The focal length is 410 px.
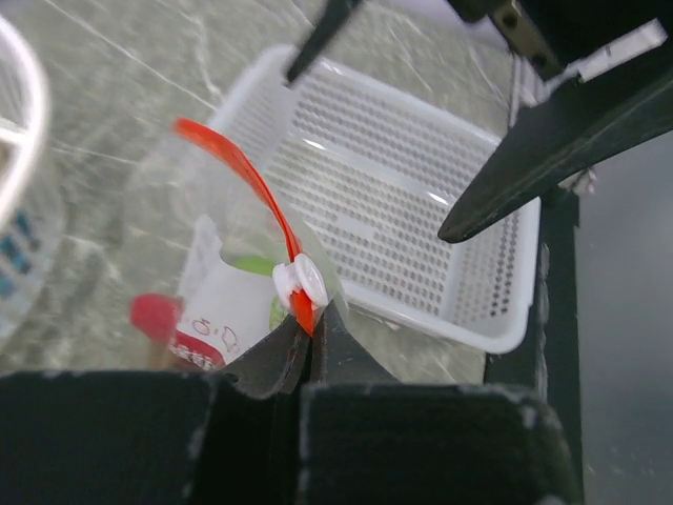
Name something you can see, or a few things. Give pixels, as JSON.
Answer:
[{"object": "small clear crinkly zip-top bag", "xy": [200, 211]}]

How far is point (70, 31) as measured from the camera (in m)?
0.534

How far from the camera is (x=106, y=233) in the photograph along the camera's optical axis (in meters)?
0.430

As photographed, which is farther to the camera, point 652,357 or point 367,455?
point 652,357

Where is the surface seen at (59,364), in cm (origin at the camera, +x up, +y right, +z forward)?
(-9.9, -24.9, 36.7)

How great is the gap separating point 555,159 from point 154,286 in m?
0.392

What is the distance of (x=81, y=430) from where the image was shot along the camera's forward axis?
31 millimetres

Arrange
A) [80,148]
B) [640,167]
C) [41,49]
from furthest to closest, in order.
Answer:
[640,167], [41,49], [80,148]

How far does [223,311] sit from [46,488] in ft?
0.494

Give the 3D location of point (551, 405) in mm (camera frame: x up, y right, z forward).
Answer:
(-172, 248, 468)

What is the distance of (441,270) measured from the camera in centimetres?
51.0

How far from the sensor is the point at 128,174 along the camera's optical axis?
46.5 centimetres

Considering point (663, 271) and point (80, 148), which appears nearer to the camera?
point (80, 148)

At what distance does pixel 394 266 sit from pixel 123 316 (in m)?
0.298

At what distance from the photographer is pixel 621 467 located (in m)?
0.458

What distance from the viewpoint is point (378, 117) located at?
1.650 feet

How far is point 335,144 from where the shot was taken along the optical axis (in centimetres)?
54.5

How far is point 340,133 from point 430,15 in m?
0.409
